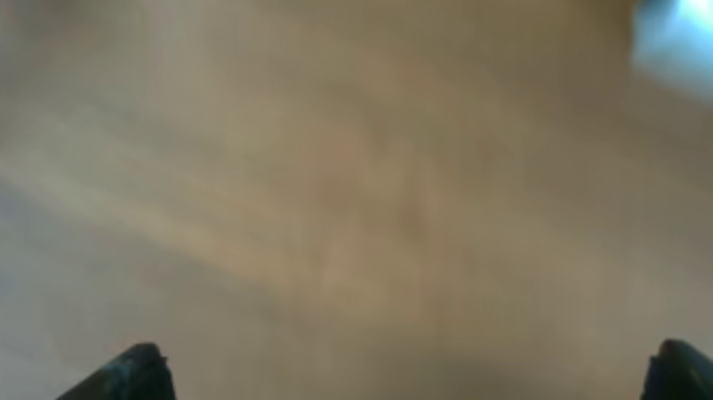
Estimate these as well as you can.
The vector from the surface at (x=441, y=249) to the surface at (x=413, y=5) has a length of 0.14 meters.
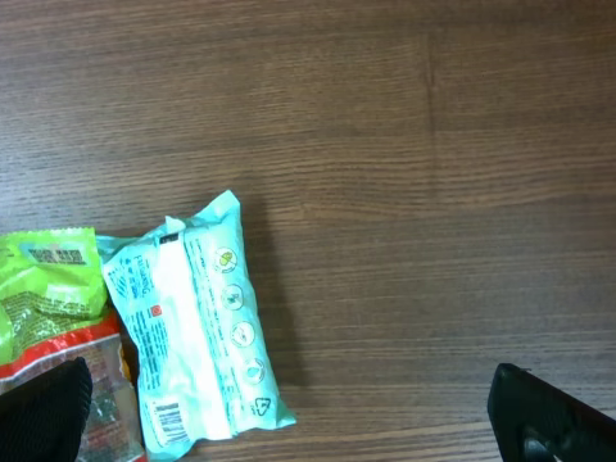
The vector from the surface at (x=535, y=324) to the surface at (x=238, y=344) has a length of 0.16 meters.
